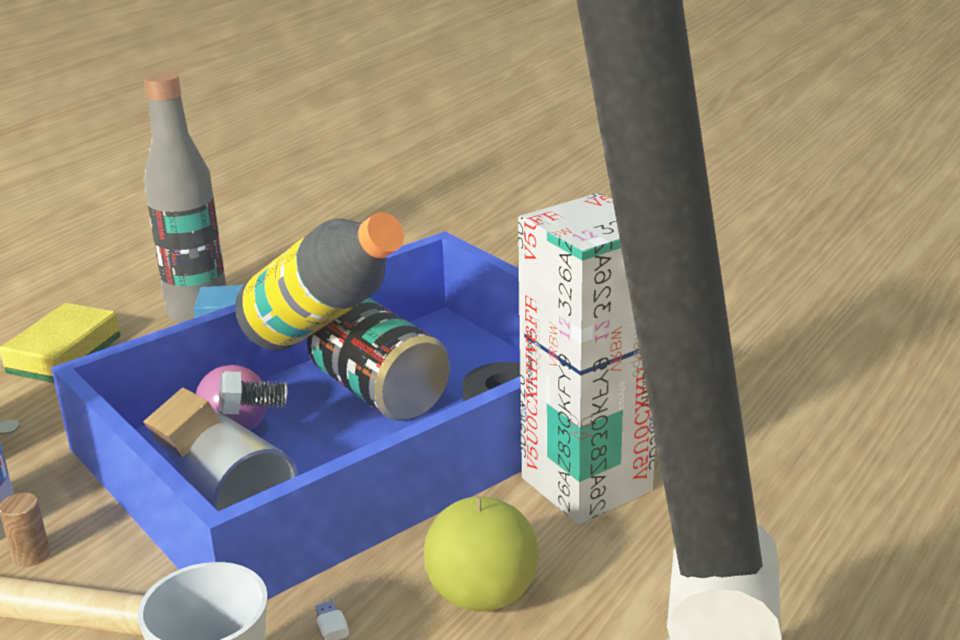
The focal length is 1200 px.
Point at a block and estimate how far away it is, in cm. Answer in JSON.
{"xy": [181, 421], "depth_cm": 84.7}
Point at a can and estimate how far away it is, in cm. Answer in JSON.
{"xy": [382, 360], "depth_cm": 93.8}
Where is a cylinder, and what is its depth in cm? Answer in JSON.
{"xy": [25, 529], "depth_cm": 81.9}
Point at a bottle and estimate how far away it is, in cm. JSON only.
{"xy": [317, 280], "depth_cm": 87.9}
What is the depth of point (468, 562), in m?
0.744
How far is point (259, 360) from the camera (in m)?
1.033
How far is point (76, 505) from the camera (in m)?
0.894
